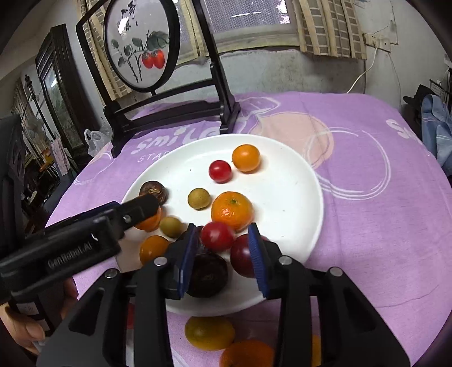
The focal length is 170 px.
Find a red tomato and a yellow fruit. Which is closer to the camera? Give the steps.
Red tomato: pixel (217, 236), depth ≈ 13.7 cm
Yellow fruit: pixel (210, 333), depth ≈ 9.5 cm
Comparison: 9.5 < 13.7
Closer to the camera: yellow fruit
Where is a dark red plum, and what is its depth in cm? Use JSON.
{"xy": [243, 258], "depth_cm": 12.5}
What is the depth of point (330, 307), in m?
0.05
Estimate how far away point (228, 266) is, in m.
0.15
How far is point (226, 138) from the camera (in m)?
0.27
